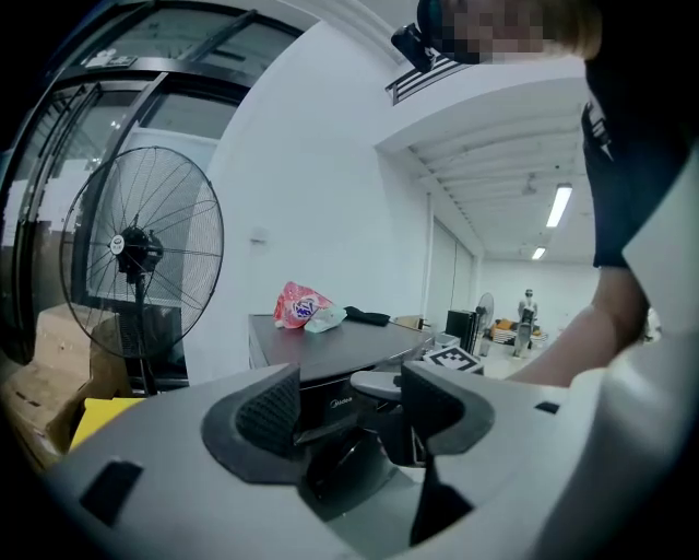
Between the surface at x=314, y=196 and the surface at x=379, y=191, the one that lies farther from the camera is the surface at x=379, y=191.
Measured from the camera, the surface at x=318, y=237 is 110.2 centimetres away.
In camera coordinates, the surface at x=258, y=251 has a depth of 86.5 centimetres.
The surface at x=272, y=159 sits 84.3 centimetres from the camera.
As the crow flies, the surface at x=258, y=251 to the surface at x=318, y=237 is 40.7 centimetres.
